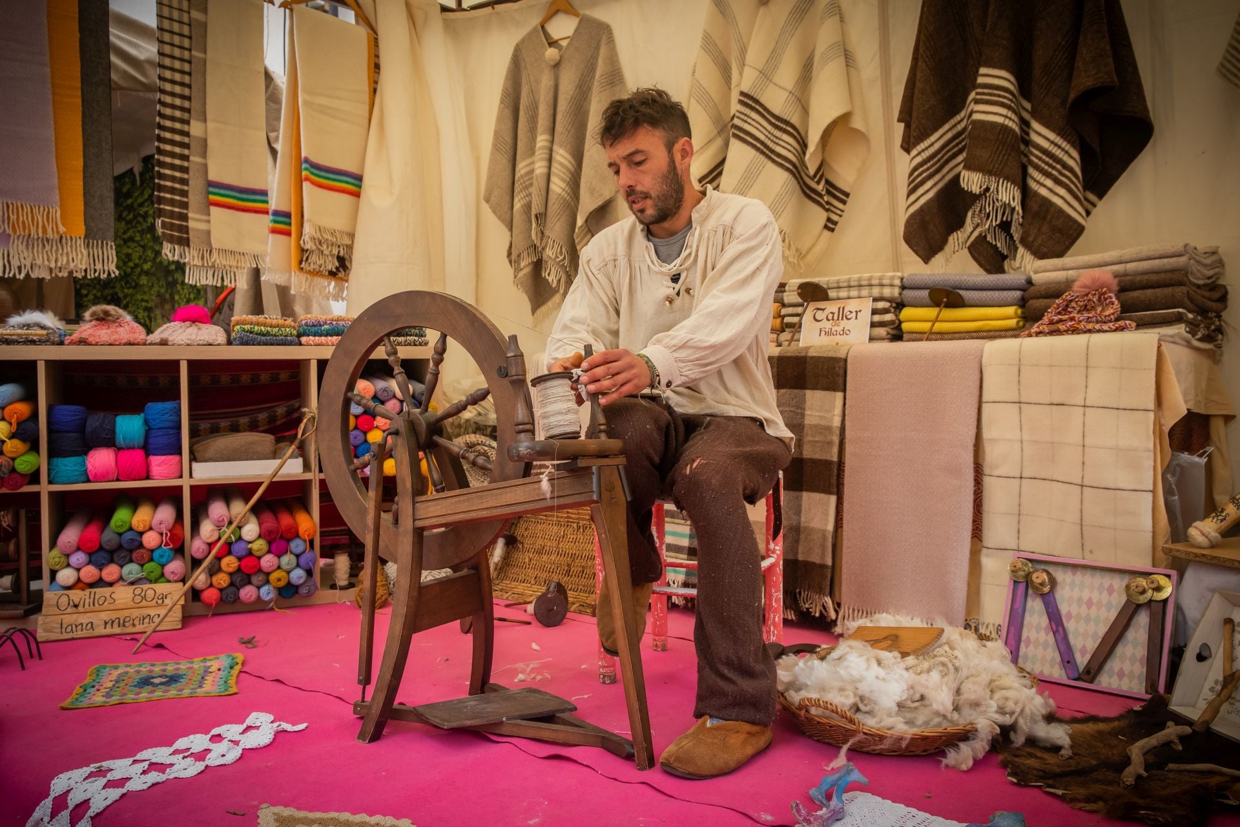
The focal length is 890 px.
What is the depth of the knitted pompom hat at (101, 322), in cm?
338.9
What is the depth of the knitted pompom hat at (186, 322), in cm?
348.4
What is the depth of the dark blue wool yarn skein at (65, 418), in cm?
333.6
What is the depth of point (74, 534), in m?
3.28
